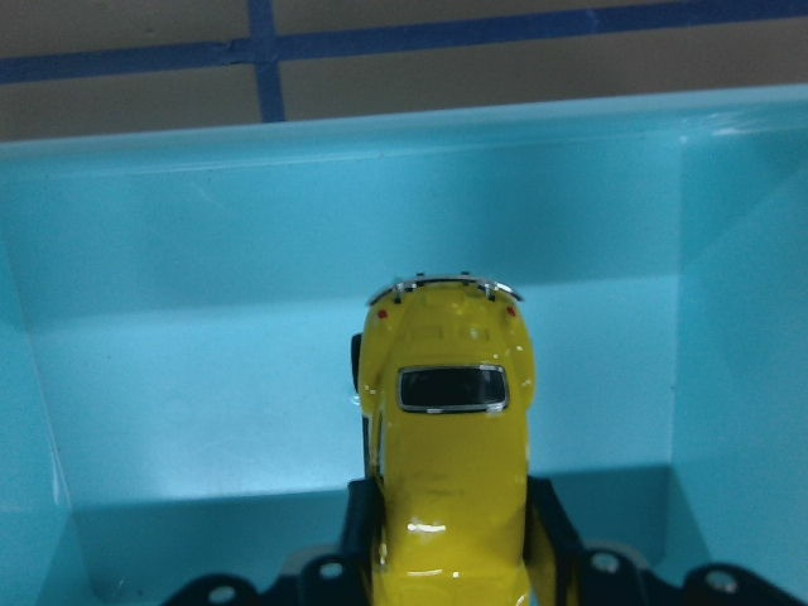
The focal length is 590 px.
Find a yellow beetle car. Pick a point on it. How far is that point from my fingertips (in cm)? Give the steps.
Where the fingertips would meet: pixel (449, 514), depth ≈ 16.0 cm
Yellow beetle car: pixel (445, 369), depth ≈ 14.2 cm
Forward = object depth - fingertip depth = 14.2 - 16.0 = -1.8 cm
Right of the fingertips ≈ -0.2 cm
Down from the fingertips ≈ -4.2 cm
Distance = √(forward² + right² + down²) = √((-1.8)² + (-0.2)² + (-4.2)²) = 4.6 cm
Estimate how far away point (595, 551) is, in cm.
11.3
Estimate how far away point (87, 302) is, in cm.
26.5
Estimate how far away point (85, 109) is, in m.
0.248
